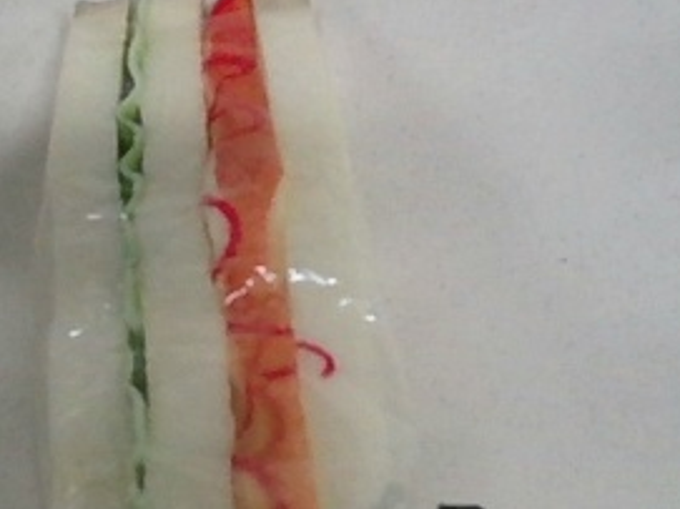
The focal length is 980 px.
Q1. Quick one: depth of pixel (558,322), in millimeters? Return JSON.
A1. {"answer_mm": 222}

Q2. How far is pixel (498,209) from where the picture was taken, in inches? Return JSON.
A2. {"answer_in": 8.5}

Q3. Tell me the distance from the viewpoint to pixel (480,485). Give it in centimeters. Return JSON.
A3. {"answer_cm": 22.8}

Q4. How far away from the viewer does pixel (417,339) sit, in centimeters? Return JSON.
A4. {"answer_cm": 21.9}

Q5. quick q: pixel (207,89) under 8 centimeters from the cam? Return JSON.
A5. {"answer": false}

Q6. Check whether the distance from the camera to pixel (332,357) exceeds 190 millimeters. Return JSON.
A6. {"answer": false}

